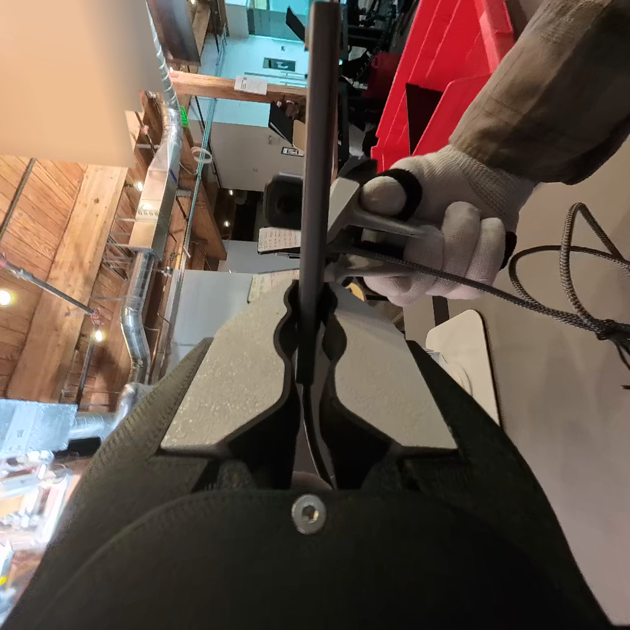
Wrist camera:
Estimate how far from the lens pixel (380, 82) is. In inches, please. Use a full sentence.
The distance from the camera to pixel (380, 82) is 113.1 inches.

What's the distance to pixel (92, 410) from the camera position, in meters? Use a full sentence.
Pixel (92, 410) sits 3.380 meters from the camera.

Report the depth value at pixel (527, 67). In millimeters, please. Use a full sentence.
The depth of pixel (527, 67) is 169 millimeters.

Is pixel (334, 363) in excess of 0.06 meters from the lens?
Yes

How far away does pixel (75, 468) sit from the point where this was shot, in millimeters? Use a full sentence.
The camera sees pixel (75, 468) at a depth of 2663 millimeters.

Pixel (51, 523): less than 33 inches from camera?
No

